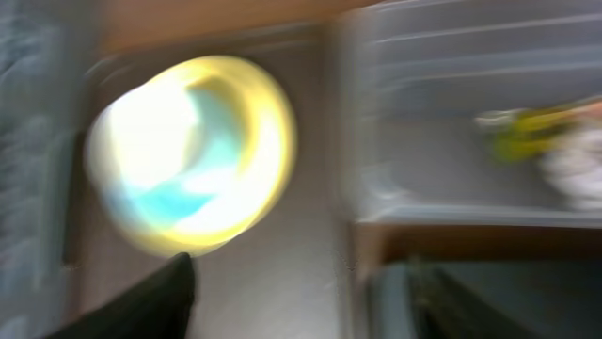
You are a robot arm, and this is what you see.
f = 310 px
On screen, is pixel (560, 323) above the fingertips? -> no
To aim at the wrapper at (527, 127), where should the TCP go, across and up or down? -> right: 17.2 centimetres, up: 0.4 centimetres
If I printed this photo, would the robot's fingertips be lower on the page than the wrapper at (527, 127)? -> yes
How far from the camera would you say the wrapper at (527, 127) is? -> 22.8 centimetres
